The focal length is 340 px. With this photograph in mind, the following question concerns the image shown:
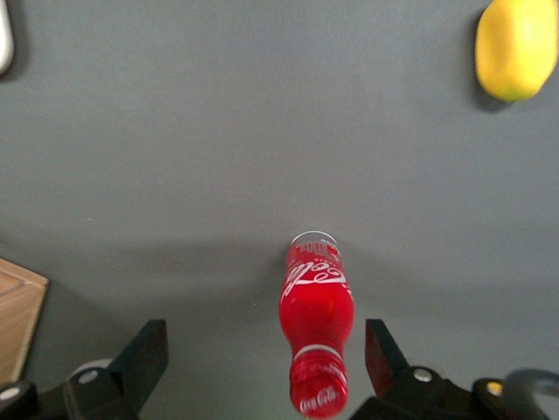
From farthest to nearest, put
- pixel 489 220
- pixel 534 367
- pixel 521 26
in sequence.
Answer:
pixel 534 367 > pixel 489 220 > pixel 521 26

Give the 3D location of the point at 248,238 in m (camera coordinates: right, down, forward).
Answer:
(-0.034, 0.027, 0.328)

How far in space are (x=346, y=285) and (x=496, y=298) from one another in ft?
0.68

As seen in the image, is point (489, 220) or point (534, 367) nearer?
point (489, 220)

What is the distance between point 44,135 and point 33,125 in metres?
0.01

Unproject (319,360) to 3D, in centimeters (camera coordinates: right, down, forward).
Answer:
(1.7, 7.3, 16.3)

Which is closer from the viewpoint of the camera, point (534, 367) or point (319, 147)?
point (319, 147)

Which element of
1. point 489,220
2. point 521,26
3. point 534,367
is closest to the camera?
point 521,26

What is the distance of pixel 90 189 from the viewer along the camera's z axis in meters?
0.32

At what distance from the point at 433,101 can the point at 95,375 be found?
0.31 metres

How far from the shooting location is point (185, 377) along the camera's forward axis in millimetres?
364

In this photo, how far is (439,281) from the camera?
1.094 ft

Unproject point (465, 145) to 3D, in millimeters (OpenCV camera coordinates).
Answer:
(166, -59, 303)

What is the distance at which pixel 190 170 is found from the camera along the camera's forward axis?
31.6cm

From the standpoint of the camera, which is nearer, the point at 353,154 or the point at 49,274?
the point at 353,154

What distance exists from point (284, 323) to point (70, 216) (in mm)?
250

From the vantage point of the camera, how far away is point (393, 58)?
288 millimetres

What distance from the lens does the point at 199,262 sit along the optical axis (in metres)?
0.34

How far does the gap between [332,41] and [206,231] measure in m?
0.21

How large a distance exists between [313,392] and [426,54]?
27.8cm

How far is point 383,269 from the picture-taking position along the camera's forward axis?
1.089 ft

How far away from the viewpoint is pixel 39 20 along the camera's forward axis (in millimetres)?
291

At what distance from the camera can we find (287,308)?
0.21 m
